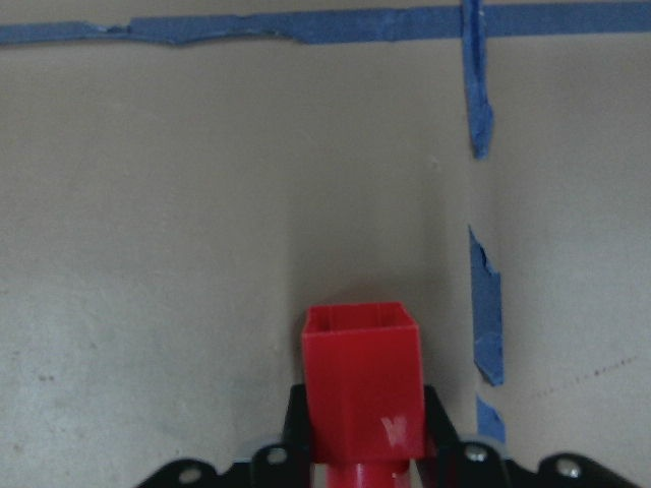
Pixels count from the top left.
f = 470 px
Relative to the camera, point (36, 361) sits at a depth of 15.0 cm.
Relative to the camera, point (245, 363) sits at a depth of 15.5 cm.
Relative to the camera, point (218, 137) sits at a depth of 14.7 cm.
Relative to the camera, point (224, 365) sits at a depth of 15.5 cm.
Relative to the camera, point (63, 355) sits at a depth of 15.0 cm.
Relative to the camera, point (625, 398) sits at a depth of 16.8 cm.
